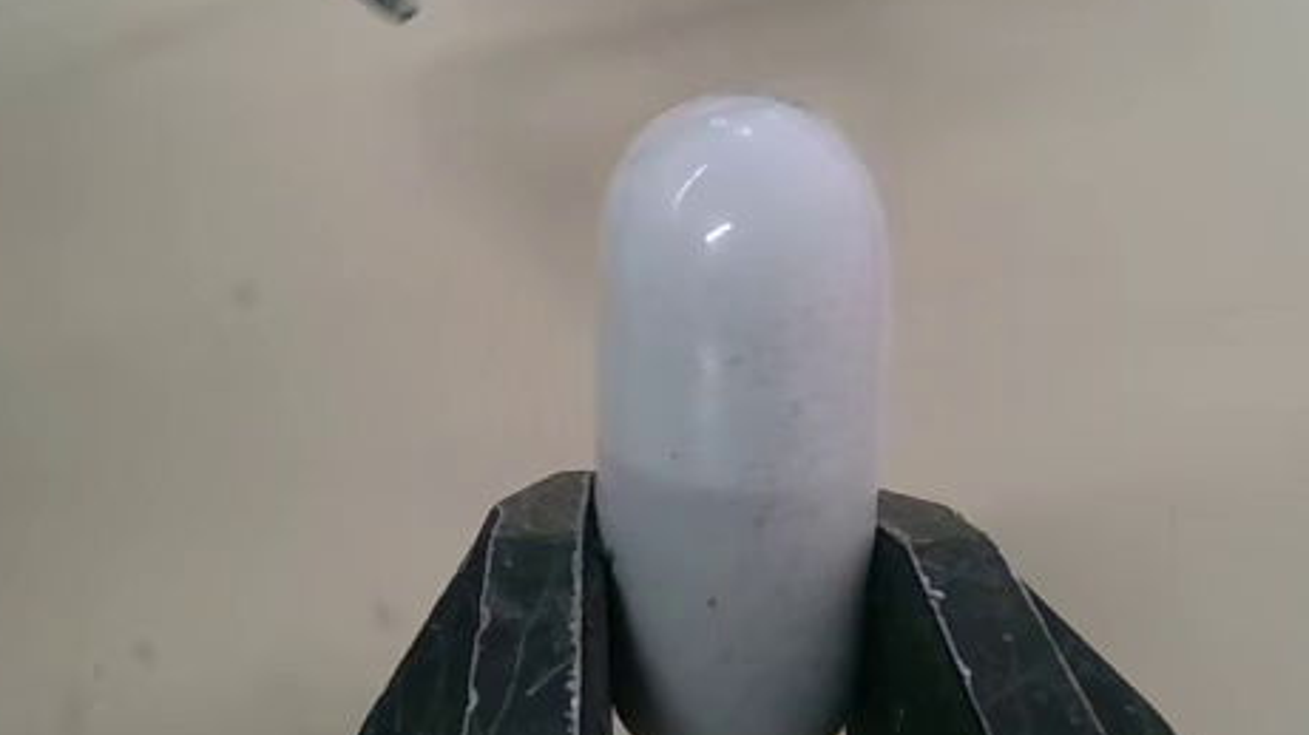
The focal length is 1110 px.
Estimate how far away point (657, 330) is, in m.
0.075
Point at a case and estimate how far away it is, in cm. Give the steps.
Pixel: (739, 421)
Edges: (598, 434), (881, 447)
Size in pixels = sqrt((881 - 598)^2 + (447 - 434)^2) = 283 px
Physical size ≈ 2.0 cm
Distance = focal length * physical size / size in pixels = 1110 * 2.0 / 283 = 7.8 cm
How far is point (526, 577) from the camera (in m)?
0.072
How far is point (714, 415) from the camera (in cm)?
7.3
